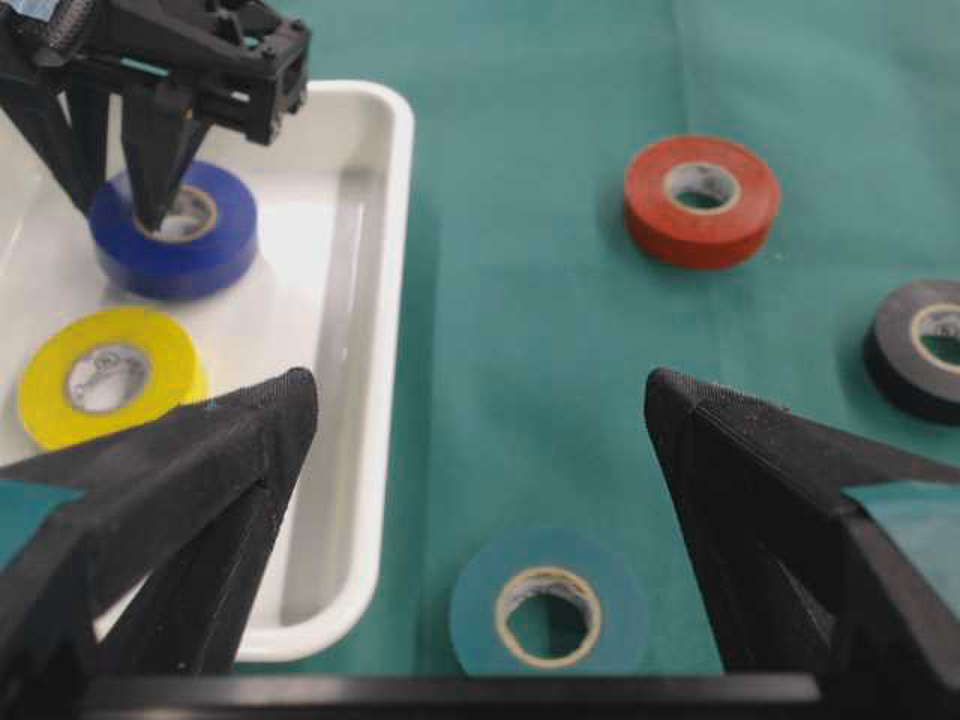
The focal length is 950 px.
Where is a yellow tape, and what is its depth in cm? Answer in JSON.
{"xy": [135, 353], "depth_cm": 41.4}
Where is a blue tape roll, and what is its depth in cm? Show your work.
Pixel: (528, 563)
Edge pixels: (451, 603), (643, 601)
Apparent size = sqrt((643 - 451)^2 + (603 - 601)^2) = 192 px
Actual size: about 7.0 cm
Depth = focal length * actual size / apparent size = 950 * 7.0 / 192 = 34.6 cm
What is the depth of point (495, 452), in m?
0.406
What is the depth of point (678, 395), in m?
0.142
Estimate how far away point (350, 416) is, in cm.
41.2
